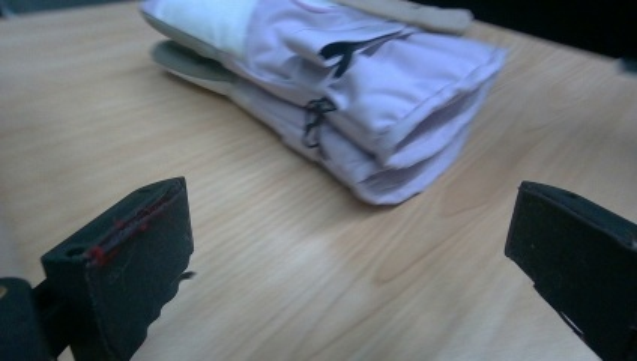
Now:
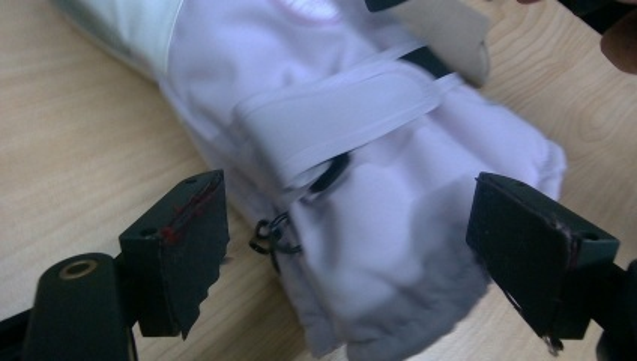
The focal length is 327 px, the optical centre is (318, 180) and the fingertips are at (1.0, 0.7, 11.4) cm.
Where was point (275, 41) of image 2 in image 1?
[302, 20]
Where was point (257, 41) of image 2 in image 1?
[292, 21]
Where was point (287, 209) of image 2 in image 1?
[325, 94]
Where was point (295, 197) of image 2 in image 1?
[326, 84]
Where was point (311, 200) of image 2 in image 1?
[338, 79]
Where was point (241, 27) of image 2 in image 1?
[282, 21]
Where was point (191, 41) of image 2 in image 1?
[256, 34]
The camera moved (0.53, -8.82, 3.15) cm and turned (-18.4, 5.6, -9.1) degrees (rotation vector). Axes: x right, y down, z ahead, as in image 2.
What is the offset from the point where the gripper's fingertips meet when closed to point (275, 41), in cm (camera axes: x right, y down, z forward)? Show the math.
Match in image 1: (302, 20)
Lens distortion: small
Without the rotation = (302, 20) rotated by (18.4, -5.6, 9.1) degrees = (304, -146)
Disparity in y = -146 - 41 = -187 px
Pixels from centre = -146 - 180 = -326 px
Depth = (focal length × move down - pixels from centre × move ahead) / disparity = (327 × (-8.82) - (-326) × 3.15) / (-187) = (-2884.14 - (-1026.9)) / (-187) = -1857.24 / (-187) = 9.9 cm
Right of the camera = (x - centre x) × depth / focal length = (275 - 318) × 9.9 / 327 = -1.3 cm
Down from the camera = (y - centre y) × depth / focal length = (41 - 180) × 9.9 / 327 = -4.2 cm
Offset = (right, down, depth) - fingertips = (-1.3, -4.2, 9.9) - (1.0, 0.7, 11.4) = (-2.3, -4.9, -1.5) cm
Would the fingertips close on that exact spot? no
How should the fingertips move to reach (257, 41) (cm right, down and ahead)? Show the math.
Match in image 1: (292, 21)
Lens distortion: small
Without the rotation = (292, 21) rotated by (18.4, -5.6, 9.1) degrees = (291, -148)
Disparity in y = -148 - 41 = -189 px
Pixels from centre = -148 - 180 = -328 px
Depth = (focal length × move down - pixels from centre × move ahead) / disparity = (327 × (-8.82) - (-328) × 3.15) / (-189) = (-2884.14 - (-1033.2)) / (-189) = -1850.94 / (-189) = 9.8 cm
Right of the camera = (x - centre x) × depth / focal length = (257 - 318) × 9.8 / 327 = -1.8 cm
Down from the camera = (y - centre y) × depth / focal length = (41 - 180) × 9.8 / 327 = -4.2 cm
Offset = (right, down, depth) - fingertips = (-1.8, -4.2, 9.8) - (1.0, 0.7, 11.4) = (-2.8, -4.9, -1.6) cm
Would the fingertips close on that exact spot? no
